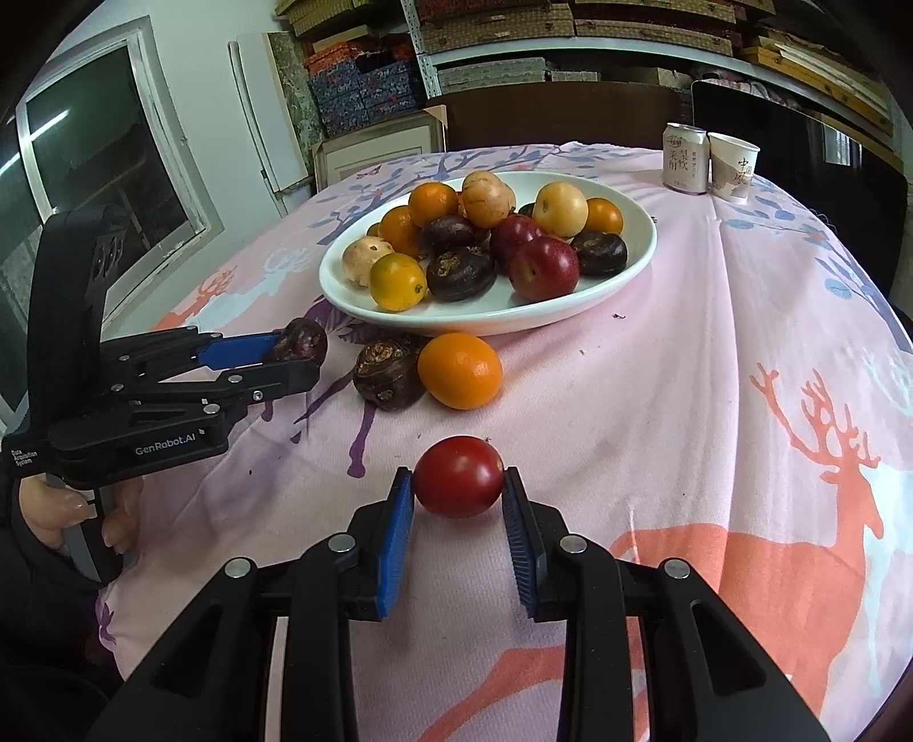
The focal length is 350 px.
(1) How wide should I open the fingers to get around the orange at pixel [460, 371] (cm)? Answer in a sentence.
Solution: To fit around the orange at pixel [460, 371], the fingers should spread 4.0 centimetres.
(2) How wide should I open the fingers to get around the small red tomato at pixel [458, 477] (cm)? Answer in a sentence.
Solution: To fit around the small red tomato at pixel [458, 477], the fingers should spread 3.0 centimetres.
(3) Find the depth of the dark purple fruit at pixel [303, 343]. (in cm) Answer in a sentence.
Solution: The z-distance from the camera to the dark purple fruit at pixel [303, 343] is 17.5 centimetres.
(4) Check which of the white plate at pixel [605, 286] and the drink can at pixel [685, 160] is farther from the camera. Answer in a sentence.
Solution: Between the white plate at pixel [605, 286] and the drink can at pixel [685, 160], the object deeper in the scene is the drink can.
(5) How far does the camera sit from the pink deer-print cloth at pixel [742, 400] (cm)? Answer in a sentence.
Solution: The pink deer-print cloth at pixel [742, 400] lies at roughly 13.3 centimetres from the camera.
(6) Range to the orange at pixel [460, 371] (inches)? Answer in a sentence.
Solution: The orange at pixel [460, 371] has a depth from the camera of 6.1 inches.
